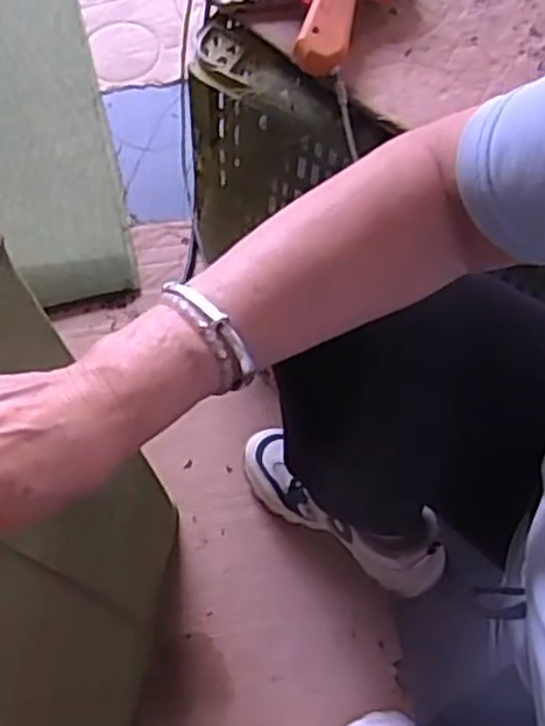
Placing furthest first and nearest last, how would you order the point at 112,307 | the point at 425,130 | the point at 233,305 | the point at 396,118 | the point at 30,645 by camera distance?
the point at 112,307 > the point at 396,118 > the point at 30,645 > the point at 425,130 > the point at 233,305

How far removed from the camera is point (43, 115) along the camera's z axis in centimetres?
108.6

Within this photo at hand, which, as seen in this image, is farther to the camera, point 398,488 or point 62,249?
point 62,249

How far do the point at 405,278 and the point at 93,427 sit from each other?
0.18 m

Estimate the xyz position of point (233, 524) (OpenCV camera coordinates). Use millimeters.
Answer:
(-47, 192, 885)

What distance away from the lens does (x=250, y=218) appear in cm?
91.3

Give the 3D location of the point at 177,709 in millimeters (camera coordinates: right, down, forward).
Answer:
(-103, 375, 801)

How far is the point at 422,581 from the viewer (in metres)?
0.82

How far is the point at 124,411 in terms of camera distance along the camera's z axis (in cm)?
33.3

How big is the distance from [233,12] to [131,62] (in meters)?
0.44

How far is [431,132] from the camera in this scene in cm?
39.9

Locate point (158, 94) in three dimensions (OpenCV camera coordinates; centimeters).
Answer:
(-16.8, -39.3, 112.3)

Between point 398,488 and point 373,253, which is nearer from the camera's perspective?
point 373,253

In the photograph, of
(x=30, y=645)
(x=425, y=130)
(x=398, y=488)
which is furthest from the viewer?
(x=398, y=488)

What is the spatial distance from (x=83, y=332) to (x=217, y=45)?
391 mm

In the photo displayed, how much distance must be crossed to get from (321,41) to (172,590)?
59.3cm

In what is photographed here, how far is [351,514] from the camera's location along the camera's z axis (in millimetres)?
791

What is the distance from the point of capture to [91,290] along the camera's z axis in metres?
0.97

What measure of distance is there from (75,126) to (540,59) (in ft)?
2.11

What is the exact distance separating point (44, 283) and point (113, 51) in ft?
1.38

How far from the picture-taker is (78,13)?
1.19 metres

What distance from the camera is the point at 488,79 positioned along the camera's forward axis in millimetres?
723

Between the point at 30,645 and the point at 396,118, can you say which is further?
the point at 396,118
